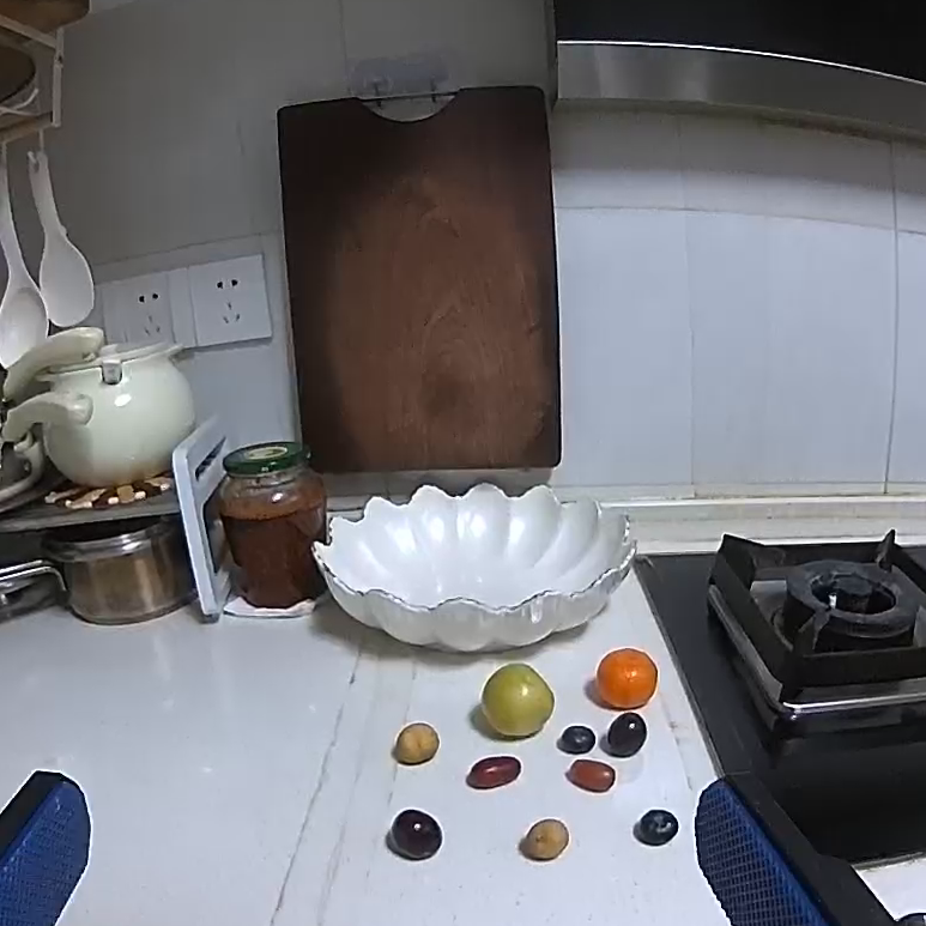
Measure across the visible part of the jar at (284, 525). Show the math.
True span ≈ 9.5 cm
Opposite edges: (223, 525), (325, 525)
Span in pixels = 325 − 223 = 102 px
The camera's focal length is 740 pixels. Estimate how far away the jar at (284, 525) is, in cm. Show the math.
Distance = focal length × true span ÷ span in pixels = 740 × 9.5 ÷ 102 = 68.9 cm
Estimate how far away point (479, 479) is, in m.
0.79
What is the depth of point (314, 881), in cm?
38.0
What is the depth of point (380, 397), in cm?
73.3
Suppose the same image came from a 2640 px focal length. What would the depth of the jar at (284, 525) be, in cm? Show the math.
Distance = focal length × true span ÷ span in pixels = 2640 × 9.5 ÷ 102 = 245.9 cm
